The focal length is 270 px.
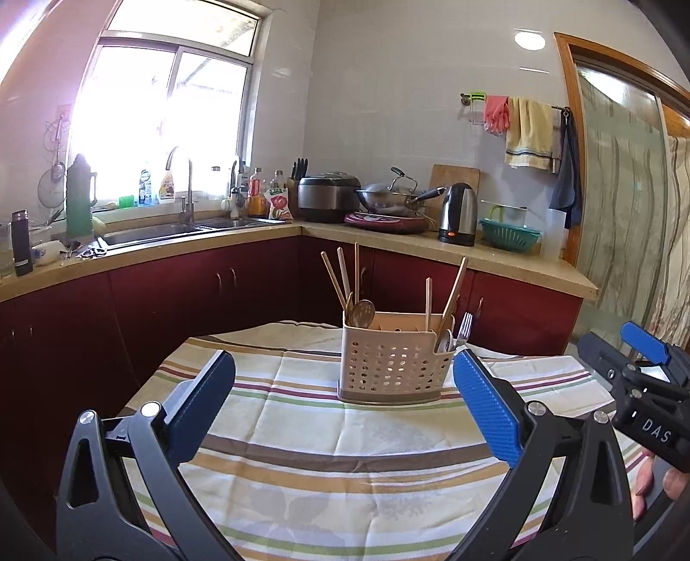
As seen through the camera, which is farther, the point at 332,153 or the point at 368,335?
the point at 332,153

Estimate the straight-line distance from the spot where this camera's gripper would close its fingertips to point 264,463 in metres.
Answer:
0.275

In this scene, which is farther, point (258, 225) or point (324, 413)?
point (258, 225)

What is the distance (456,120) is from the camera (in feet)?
3.678

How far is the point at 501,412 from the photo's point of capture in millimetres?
68

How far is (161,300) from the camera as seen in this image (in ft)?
2.141

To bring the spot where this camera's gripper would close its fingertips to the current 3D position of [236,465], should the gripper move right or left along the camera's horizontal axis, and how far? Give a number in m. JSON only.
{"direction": "left", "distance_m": 0.142}

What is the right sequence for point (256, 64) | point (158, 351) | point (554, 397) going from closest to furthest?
point (554, 397) < point (158, 351) < point (256, 64)

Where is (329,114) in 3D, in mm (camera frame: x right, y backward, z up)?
(-104, -1553, 1113)

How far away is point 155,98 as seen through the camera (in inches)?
34.76

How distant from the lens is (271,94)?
1.387 meters

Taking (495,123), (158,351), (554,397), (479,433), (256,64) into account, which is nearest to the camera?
(479,433)

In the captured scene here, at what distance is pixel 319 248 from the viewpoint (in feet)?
3.541

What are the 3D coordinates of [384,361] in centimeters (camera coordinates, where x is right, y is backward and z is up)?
(5.9, -38.2, -12.5)

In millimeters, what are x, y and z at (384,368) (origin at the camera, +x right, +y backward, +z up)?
(61, -387, -137)

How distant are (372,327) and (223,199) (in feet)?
4.179

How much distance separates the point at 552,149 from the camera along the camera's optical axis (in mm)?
836

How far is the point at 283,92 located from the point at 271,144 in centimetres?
40.4

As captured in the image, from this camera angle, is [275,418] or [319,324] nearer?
[275,418]

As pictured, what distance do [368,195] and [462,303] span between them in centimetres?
60.6

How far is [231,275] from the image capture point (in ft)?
2.819

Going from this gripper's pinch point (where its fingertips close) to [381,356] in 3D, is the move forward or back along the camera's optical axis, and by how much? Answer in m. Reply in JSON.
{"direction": "forward", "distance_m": 0.250}

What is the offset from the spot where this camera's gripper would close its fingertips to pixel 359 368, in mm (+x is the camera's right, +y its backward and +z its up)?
(22, -259, -102)

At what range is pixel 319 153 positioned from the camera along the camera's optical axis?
1.672 meters

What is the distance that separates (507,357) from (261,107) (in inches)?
69.93

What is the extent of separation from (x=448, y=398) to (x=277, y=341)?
39.3 centimetres

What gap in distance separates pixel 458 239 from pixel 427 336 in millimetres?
649
